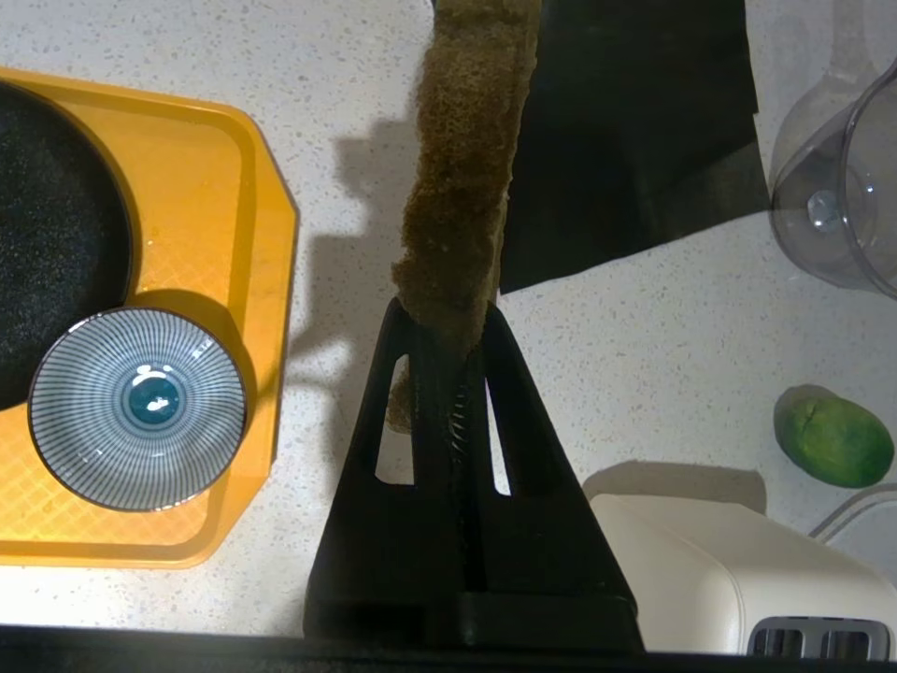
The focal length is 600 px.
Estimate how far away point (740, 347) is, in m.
0.48
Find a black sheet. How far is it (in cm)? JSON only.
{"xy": [623, 131], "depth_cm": 45.4}
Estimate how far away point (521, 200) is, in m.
0.44
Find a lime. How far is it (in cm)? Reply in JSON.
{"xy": [832, 437], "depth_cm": 43.9}
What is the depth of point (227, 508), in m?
0.38
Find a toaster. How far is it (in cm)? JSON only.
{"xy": [746, 570], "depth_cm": 30.9}
